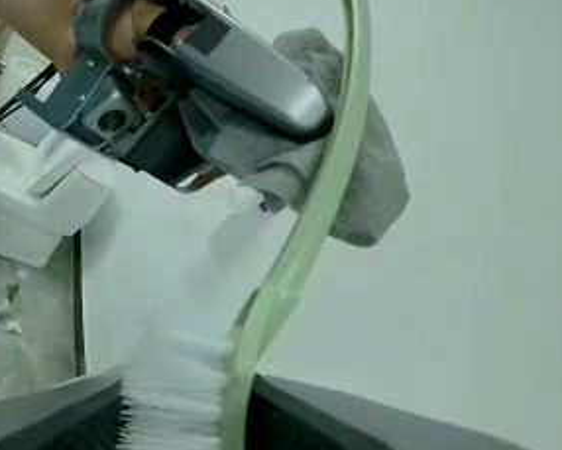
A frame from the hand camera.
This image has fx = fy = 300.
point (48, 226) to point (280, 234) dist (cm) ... 92.9
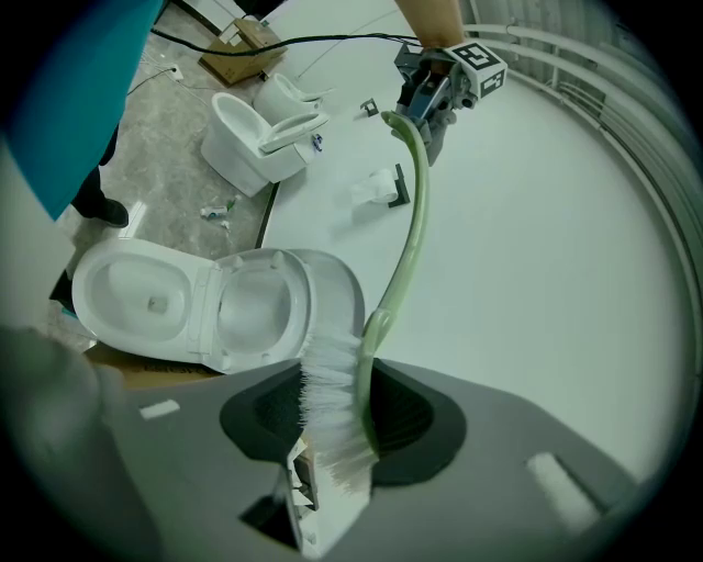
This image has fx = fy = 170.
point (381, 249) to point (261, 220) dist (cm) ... 102.5
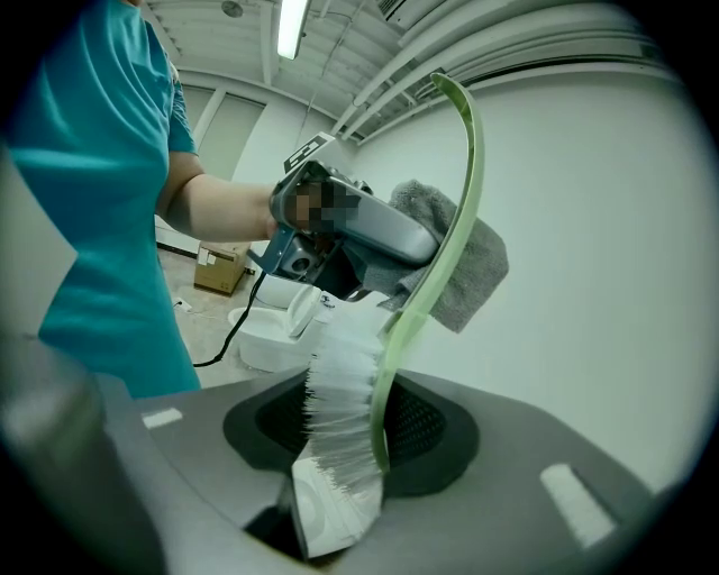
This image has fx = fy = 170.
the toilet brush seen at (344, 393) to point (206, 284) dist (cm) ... 229.4
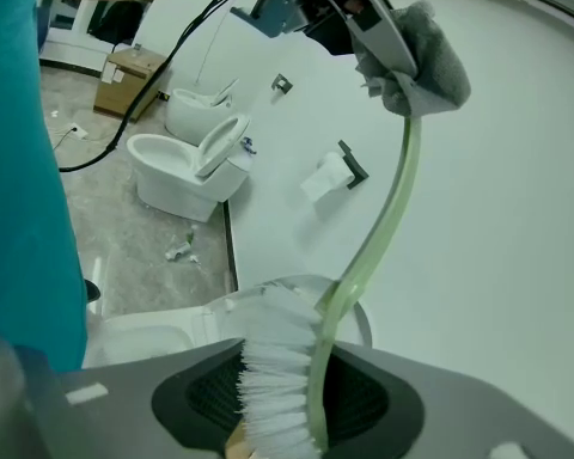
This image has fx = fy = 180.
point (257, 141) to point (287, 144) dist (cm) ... 40.0
